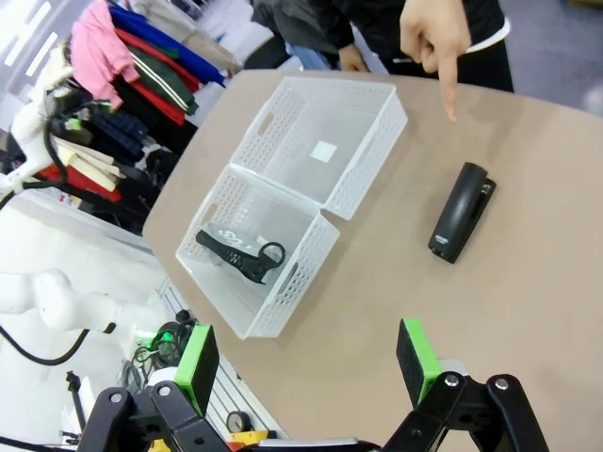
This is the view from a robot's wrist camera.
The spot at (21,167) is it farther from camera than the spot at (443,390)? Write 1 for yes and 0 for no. 1
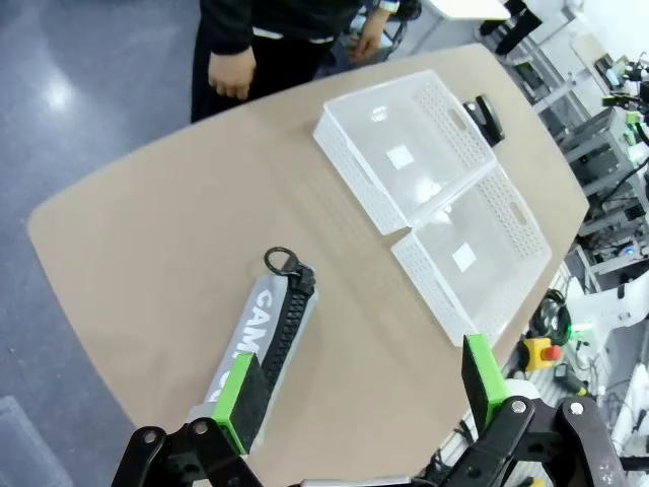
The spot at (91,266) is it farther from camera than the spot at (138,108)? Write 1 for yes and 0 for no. 0
